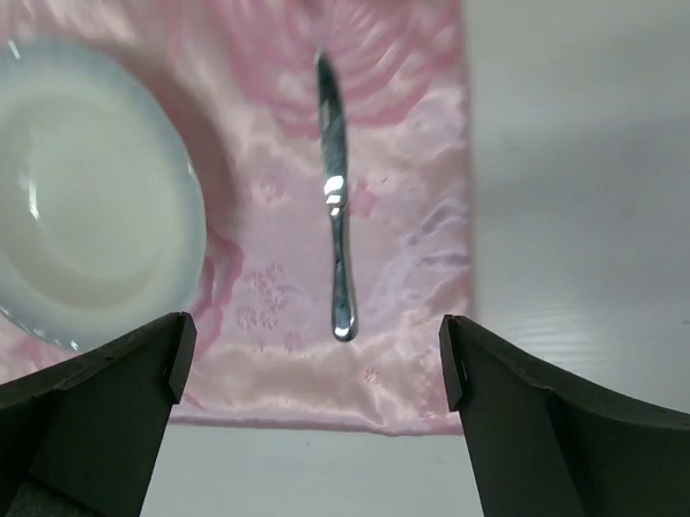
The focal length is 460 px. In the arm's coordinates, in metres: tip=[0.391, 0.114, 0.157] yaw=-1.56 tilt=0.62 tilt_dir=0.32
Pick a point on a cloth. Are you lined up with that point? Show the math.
Cloth: at (225, 58)
Where the gripper would land if it went straight down: (375, 232)
Gap right in the image ≈ -0.096 m
Gap up in the image ≈ 0.105 m
Image right, in the arm's axes = (cos(yaw), sin(yaw)) = (cos(-1.56), sin(-1.56)) = (0.011, -1.000)
Image up, in the arm's axes = (-sin(yaw), cos(yaw)) = (1.000, 0.011)
Move = gap right × image right + gap up × image up = -0.096 × (0.011, -1.000) + 0.105 × (1.000, 0.011) = (0.104, 0.097) m
Goal = tip + move = (0.391, 0.114) + (0.104, 0.097) = (0.495, 0.211) m
Length of the move = √(0.104² + 0.097²) = 0.142 m
Lined up (within 0.02 m)? 0.142 ≥ 0.02, so no
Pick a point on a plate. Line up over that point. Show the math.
Plate: at (80, 231)
Where the gripper would land if it went straight down: (375, 232)
Gap right in the image ≈ -0.222 m
Gap up in the image ≈ -0.011 m
Image right, in the arm's axes = (cos(yaw), sin(yaw)) = (cos(-1.56), sin(-1.56)) = (0.011, -1.000)
Image up, in the arm's axes = (-sin(yaw), cos(yaw)) = (1.000, 0.011)
Move = gap right × image right + gap up × image up = -0.222 × (0.011, -1.000) + (-0.011) × (1.000, 0.011) = (-0.013, 0.222) m
Goal = tip + move = (0.391, 0.114) + (-0.013, 0.222) = (0.378, 0.336) m
Length of the move = √((-0.013)² + 0.222²) = 0.222 m
Lined up already (within 0.02 m)? 0.222 ≥ 0.02, so no
